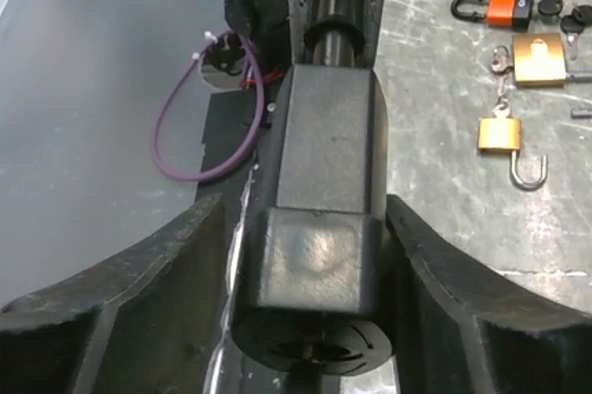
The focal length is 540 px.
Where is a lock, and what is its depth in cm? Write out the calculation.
Position in the image: (538, 54)
Opposite edges: (513, 61), (564, 59)
Size in pixels = √((564 - 513)² + (61 - 59)²) = 51 px
Real size ≈ 4.7 cm
Depth = focal length × real size / size in pixels = 540 × 4.7 / 51 = 49.8 cm
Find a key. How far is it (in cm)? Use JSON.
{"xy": [588, 15], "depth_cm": 53.9}
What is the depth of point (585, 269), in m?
0.43
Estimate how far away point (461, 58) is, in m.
0.56
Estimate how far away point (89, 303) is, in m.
0.08
